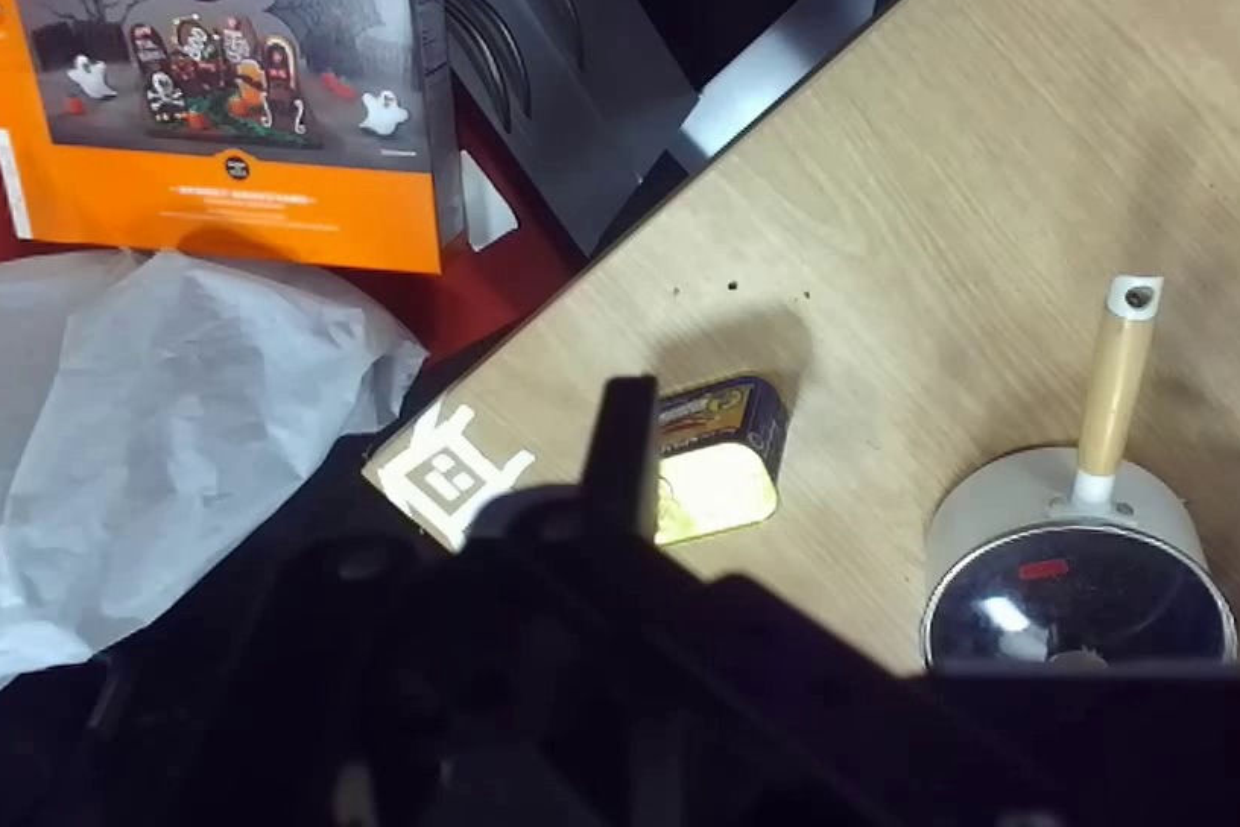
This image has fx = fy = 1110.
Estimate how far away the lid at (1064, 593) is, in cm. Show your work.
Physical span ≈ 15.0 cm
Endpoints: (935, 593), (1219, 593)
Span in pixels = 1219 - 935 = 284 px
Distance from the camera = focal length · physical span / span in pixels = 1110 · 15.0 / 284 = 58.6 cm
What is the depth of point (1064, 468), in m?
0.640
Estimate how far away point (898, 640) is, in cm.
75.9
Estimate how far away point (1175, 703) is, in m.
0.092
